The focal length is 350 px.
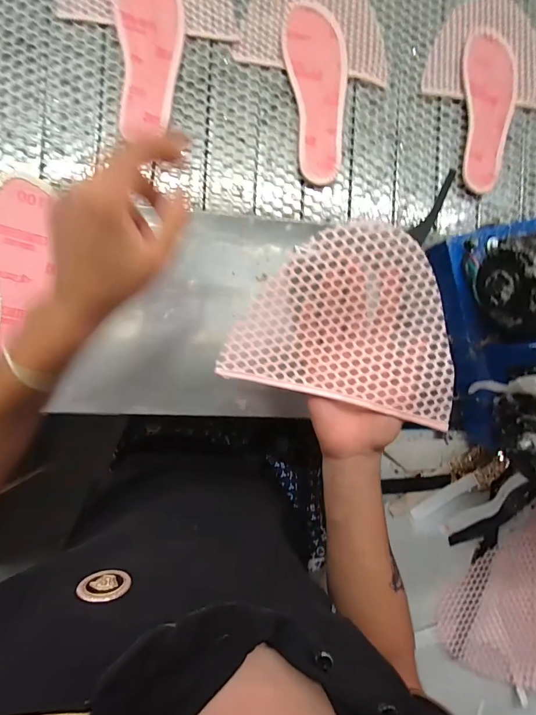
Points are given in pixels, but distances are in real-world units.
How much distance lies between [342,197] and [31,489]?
1.129 m

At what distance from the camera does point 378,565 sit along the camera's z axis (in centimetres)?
33.5

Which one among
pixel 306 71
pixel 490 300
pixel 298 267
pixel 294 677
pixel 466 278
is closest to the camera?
pixel 294 677

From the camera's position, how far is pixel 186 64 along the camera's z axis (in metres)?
0.438

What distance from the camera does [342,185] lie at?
47.6 cm

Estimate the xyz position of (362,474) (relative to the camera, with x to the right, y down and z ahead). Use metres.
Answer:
(0.088, 0.109, 0.323)

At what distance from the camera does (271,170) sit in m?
0.461

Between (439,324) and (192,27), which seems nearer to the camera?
(439,324)

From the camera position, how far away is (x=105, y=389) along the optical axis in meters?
0.433

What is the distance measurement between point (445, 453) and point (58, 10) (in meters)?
0.741

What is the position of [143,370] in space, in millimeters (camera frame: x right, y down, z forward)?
(-168, 18, 464)

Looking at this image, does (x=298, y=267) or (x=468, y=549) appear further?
(x=468, y=549)

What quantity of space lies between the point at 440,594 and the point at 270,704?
39.5cm

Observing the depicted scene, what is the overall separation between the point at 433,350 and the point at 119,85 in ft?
1.591

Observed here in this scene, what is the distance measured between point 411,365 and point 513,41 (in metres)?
0.545

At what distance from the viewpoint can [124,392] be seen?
44.8cm

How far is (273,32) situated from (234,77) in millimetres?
79

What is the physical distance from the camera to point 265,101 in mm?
456

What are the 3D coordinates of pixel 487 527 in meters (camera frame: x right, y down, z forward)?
(0.300, 0.233, 0.473)

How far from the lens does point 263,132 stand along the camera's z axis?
0.456 meters

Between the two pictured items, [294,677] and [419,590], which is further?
[419,590]

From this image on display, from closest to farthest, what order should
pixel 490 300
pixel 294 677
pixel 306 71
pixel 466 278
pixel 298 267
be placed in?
1. pixel 294 677
2. pixel 298 267
3. pixel 490 300
4. pixel 466 278
5. pixel 306 71

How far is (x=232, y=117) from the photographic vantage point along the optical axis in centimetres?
45.0
